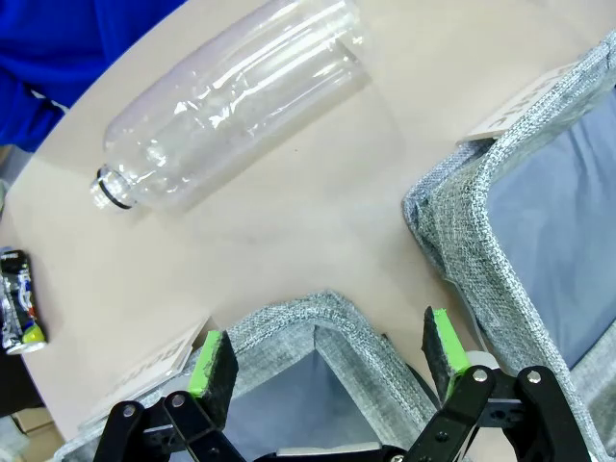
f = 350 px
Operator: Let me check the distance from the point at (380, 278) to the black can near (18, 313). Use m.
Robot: around 0.356 meters
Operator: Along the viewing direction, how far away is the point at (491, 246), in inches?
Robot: around 4.8 inches
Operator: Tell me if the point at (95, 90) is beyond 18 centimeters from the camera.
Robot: yes
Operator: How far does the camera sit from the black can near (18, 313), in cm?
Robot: around 26.6 centimeters
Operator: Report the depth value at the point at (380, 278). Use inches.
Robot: around 9.7 inches
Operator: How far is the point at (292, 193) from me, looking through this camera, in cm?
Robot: around 26.1 centimeters
